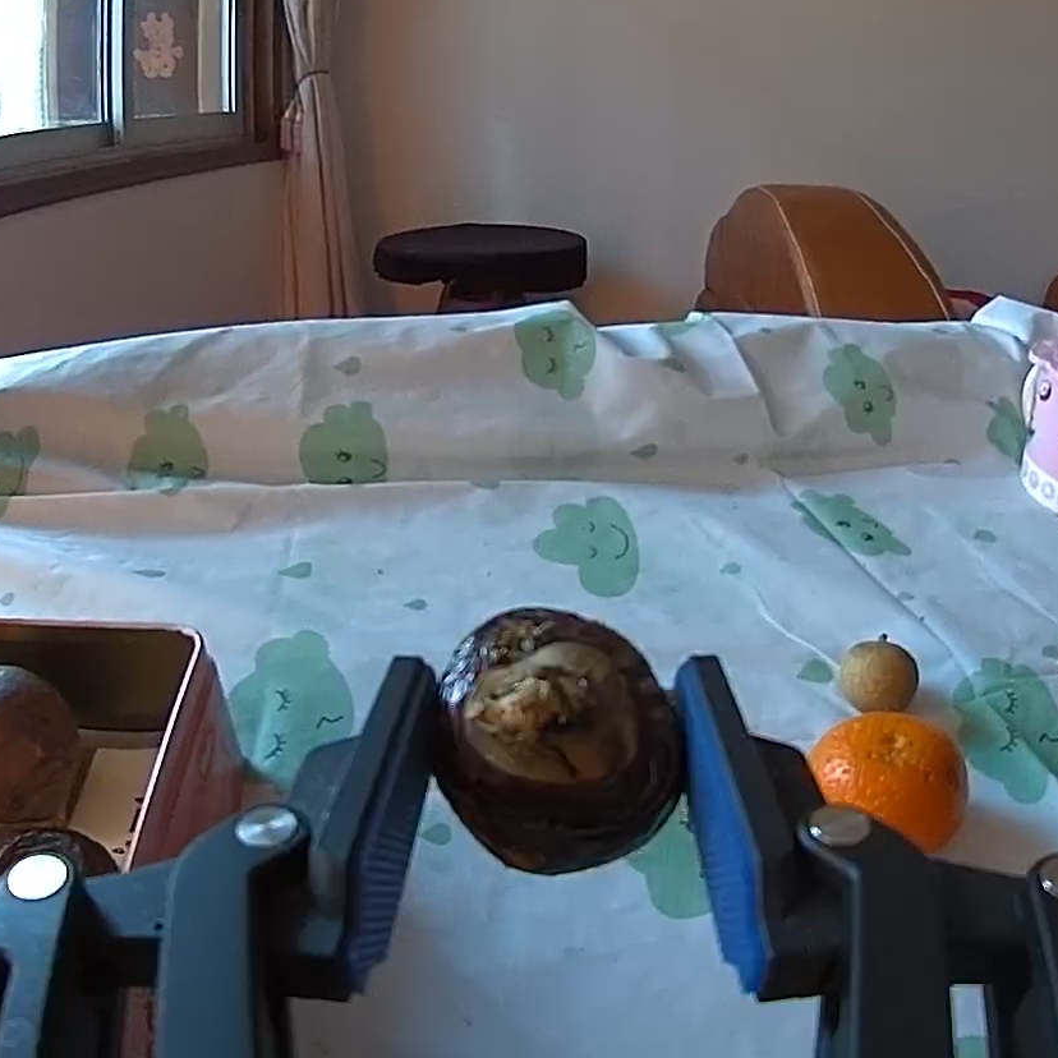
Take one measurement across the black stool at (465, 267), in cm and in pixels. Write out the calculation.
Actual size ≈ 57.4 cm
Endpoints: (373, 267), (585, 267)
Apparent size = 585 - 373 = 212 px
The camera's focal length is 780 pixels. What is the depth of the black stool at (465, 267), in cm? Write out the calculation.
Depth = focal length * actual size / apparent size = 780 * 57.4 / 212 = 211.2 cm
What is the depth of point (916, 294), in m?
1.216
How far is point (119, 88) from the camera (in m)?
1.428
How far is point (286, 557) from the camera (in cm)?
31.1
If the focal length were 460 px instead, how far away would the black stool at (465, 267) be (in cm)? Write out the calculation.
Depth = focal length * actual size / apparent size = 460 * 57.4 / 212 = 124.5 cm
